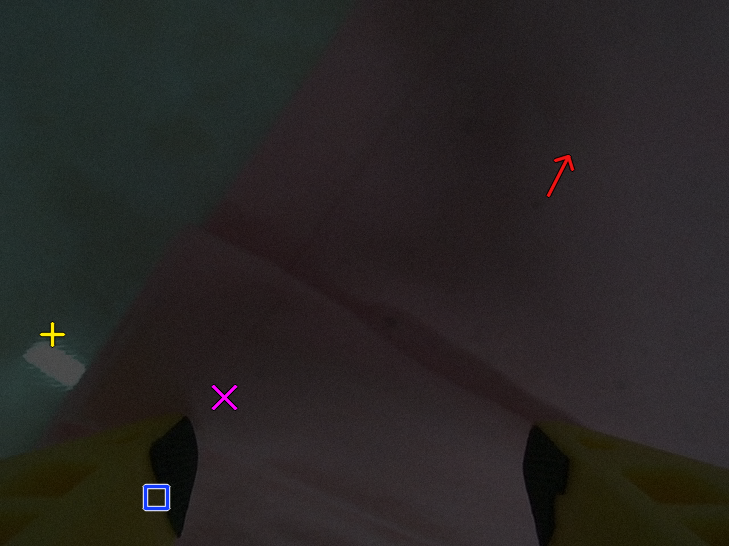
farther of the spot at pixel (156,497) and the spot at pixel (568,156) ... the spot at pixel (568,156)
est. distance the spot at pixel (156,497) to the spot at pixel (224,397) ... 3.8cm
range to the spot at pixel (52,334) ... 10.6cm
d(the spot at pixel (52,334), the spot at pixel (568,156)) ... 14.2cm
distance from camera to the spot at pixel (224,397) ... 11.6cm
